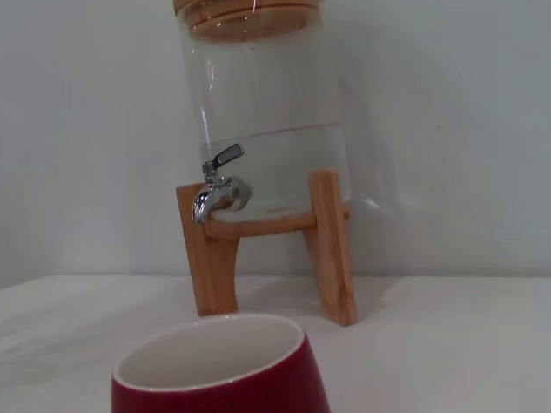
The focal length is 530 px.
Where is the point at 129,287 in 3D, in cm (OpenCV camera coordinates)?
(-21.5, 11.9, 78.0)

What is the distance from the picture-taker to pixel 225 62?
48.8 cm

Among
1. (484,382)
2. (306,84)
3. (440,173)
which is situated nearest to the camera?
(484,382)

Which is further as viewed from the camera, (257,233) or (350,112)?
(350,112)

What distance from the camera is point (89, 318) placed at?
64.6 centimetres

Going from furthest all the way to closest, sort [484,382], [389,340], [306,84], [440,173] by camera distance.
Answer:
[440,173] → [306,84] → [389,340] → [484,382]

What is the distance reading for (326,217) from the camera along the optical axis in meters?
0.47

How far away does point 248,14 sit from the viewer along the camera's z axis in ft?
1.53

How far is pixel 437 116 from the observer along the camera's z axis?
0.56m

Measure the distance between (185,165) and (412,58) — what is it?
34.5cm

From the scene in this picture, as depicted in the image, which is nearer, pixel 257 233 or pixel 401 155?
pixel 257 233

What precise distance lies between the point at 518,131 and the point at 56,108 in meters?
0.70

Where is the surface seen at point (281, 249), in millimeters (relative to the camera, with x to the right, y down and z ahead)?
(8, 57, 697)

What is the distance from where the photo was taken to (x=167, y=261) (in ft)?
2.65

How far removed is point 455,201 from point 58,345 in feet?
1.46

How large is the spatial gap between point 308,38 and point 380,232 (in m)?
0.24

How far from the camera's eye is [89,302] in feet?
2.38

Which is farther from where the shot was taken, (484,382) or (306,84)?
(306,84)

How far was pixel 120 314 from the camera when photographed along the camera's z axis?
642 millimetres

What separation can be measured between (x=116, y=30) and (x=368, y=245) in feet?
1.56

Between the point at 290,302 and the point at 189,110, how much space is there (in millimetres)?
311

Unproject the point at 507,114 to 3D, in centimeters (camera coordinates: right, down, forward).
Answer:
(23.0, -9.1, 52.7)

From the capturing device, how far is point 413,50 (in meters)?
0.56
